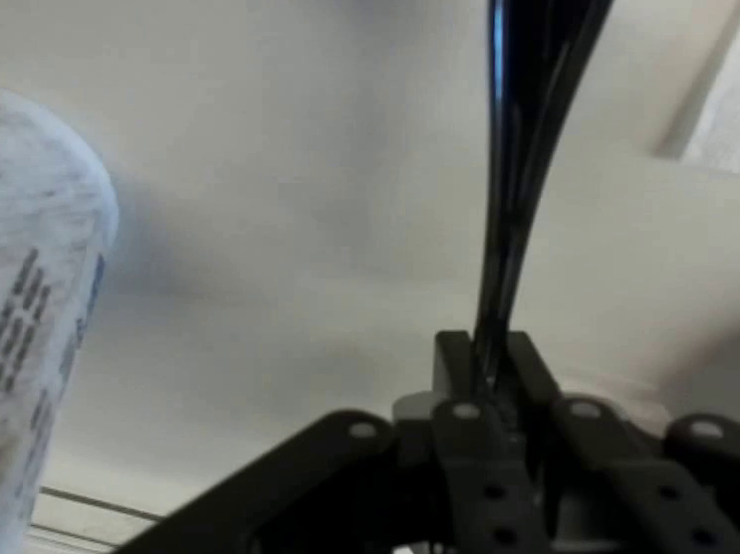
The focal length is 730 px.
which one closer to camera, pixel (x=428, y=120) or pixel (x=70, y=437)? Answer in a sentence. Answer: That would be pixel (x=428, y=120).
Distance from camera: which is greater, pixel (x=665, y=343) or pixel (x=698, y=11)? Answer in a sentence. Answer: Pixel (x=665, y=343) sits farther back.
Depth reading at pixel (x=632, y=114)? [mm] Tell me briefly. Answer: About 163 millimetres from the camera.
What's the z-distance of pixel (x=224, y=213) from the camera? [mm] Answer in a sentence. Answer: Pixel (x=224, y=213) sits about 188 millimetres away.
